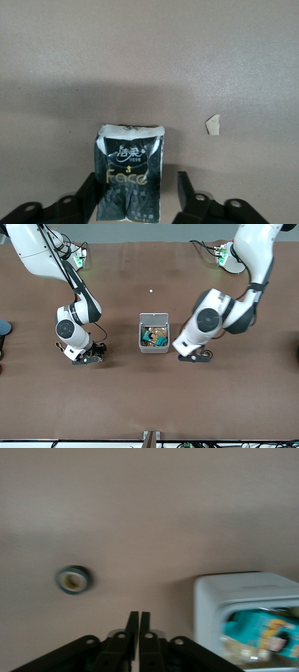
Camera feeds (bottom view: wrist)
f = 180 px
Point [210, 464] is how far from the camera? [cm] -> Roughly 27.3 cm from the viewpoint.
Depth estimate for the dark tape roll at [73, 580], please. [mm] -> Looks like 315 mm.
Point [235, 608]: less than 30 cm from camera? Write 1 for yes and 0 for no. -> 1
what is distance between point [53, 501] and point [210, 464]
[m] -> Roughly 0.250 m in a straight line.
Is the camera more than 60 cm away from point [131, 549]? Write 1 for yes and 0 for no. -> 0
